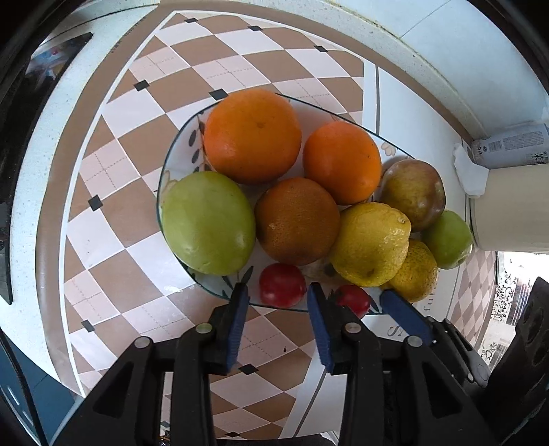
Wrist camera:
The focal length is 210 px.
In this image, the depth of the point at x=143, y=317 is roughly six inches.
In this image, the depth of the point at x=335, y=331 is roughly three inches.
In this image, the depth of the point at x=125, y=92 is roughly five inches.
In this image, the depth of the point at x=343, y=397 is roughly eight inches.
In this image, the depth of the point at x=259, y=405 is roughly seven inches.
